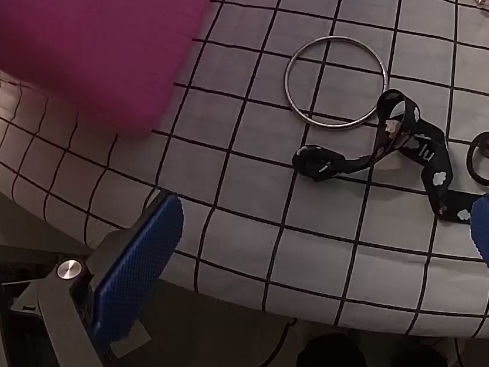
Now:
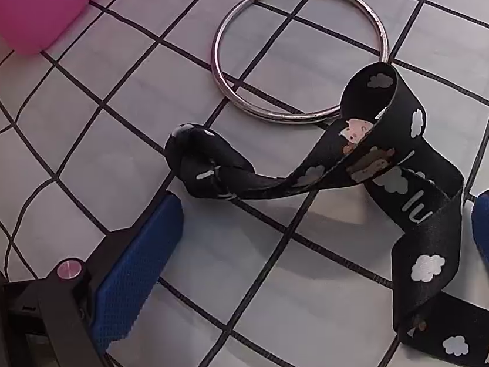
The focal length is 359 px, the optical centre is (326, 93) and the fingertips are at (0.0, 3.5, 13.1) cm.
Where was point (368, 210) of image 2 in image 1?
[401, 160]
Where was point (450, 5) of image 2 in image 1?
[412, 29]
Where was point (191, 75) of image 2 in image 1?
[279, 116]
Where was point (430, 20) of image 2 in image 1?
[403, 43]
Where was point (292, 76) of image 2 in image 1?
[337, 100]
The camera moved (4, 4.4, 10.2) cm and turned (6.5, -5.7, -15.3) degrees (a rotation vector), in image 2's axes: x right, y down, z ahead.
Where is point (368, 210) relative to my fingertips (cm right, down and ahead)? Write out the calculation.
Match in image 1: (401, 160)
Lens distortion: small
With the camera's turn undone = (401, 160) rotated by (-6.5, 5.7, 15.3) degrees = (414, 229)
Shift in x = 414 - 368 = 46 px
Pixels from centre = 414 - 326 = 88 px
Depth = (focal length · move right - pixels from centre · move ahead) / shift = (359 · 4 - 88 · 10.2) / 46 = (1436 - 897.6) / 46 = 538.4 / 46 = 11.7 cm
Right of the camera ≈ 1.4 cm
Down from the camera ≈ 4.0 cm
Offset = (right, down, depth) - fingertips = (1.4, 4.0, 11.7) - (0.0, 3.5, 13.1) = (1.4, 0.5, -1.4) cm
Between the fingers? yes
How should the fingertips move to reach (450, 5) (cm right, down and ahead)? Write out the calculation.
Match in image 1: (412, 29)
Lens distortion: large, but it mostly cancels out here
With the camera's turn undone = (412, 29) rotated by (-6.5, 5.7, 15.3) degrees = (458, 99)
Shift in y = 99 - 5 = 94 px
Pixels from centre = 99 - 93 = 6 px
Depth = (focal length · move down - pixels from centre · move ahead) / shift = (359 · 4.4 - 6 · 10.2) / 94 = (1579.6 - 61.2) / 94 = 1518.4 / 94 = 16.2 cm
Right of the camera ≈ 6.0 cm
Down from the camera ≈ -4.2 cm
Offset = (right, down, depth) - fingertips = (6.0, -4.2, 16.2) - (0.0, 3.5, 13.1) = (6.0, -7.7, 3.1) cm
Between the fingers? no
